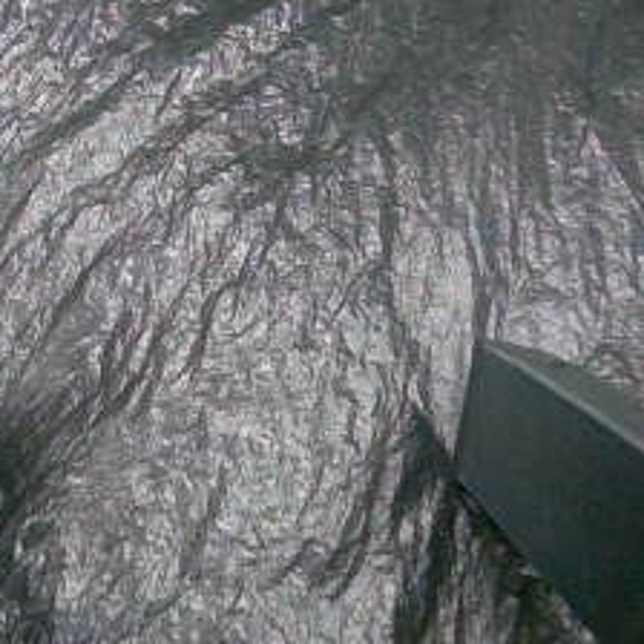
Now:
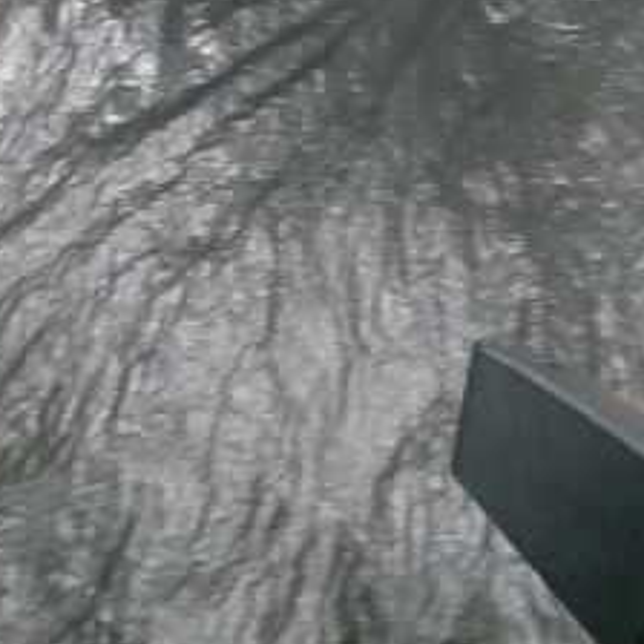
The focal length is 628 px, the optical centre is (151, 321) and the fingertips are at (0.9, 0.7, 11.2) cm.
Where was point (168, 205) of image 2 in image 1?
[253, 109]
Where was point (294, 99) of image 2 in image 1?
out of view
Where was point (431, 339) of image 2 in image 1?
[587, 274]
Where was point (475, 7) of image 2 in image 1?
out of view
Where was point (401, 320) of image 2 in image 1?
[547, 250]
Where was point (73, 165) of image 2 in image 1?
[138, 60]
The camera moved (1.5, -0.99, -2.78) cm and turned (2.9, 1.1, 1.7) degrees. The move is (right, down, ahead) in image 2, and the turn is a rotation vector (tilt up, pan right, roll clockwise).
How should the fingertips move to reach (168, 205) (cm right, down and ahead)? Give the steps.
Same point in image 1: (253, 109)
Lens distortion: small
Corrected for the turn = (253, 109) rotated by (-2.9, -1.1, -1.7) degrees = (233, 142)
Parallax in x = 233 - 168 = 65 px
Pixels from centre = 233 - 151 = 82 px
Depth = (focal length · move right - pixels from centre · move ahead) / parallax = (628 · 1.5 - 82 · (-2.78)) / 65 = (942 - (-227.96)) / 65 = 1169.96 / 65 = 18.0 cm
Right of the camera = (x - centre x) · depth / focal length = (168 - 151) · 18.0 / 628 = 0.5 cm
Down from the camera = (y - centre y) · depth / focal length = (205 - 321) · 18.0 / 628 = -3.3 cm
Offset = (right, down, depth) - fingertips = (0.5, -3.3, 18.0) - (0.9, 0.7, 11.2) = (-0.4, -4.0, 6.8) cm
Is that point where the fingertips would close? no
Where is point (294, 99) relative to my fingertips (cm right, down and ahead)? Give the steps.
Same point in image 1: out of view, so can't triangulate
Estimated depth ≈ 19.6 cm
Right of the camera = (x - centre x) · depth / focal length = (294 - 151) · 19.6 / 628 = 4.5 cm
Down from the camera = (y - centre y) · depth / focal length = (99 - 321) · 19.6 / 628 = -6.9 cm
Offset = (right, down, depth) - fingertips = (4.5, -6.9, 19.6) - (0.9, 0.7, 11.2) = (3.6, -7.6, 8.4) cm
Is that point where the fingertips would close? no
